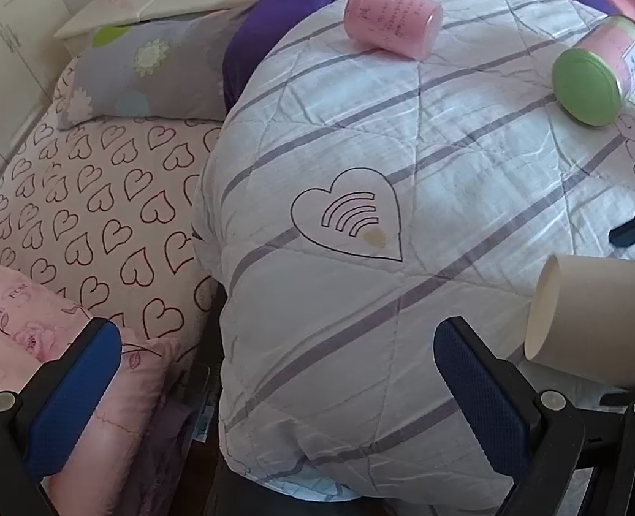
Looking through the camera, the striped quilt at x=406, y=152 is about 0.237 metres away.
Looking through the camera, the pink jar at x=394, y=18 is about 0.250 metres away.
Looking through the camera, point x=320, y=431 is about 0.192 metres away.
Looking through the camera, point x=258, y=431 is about 0.232 metres away.
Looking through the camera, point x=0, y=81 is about 1.060 metres away.
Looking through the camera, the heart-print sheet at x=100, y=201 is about 0.812 metres away.
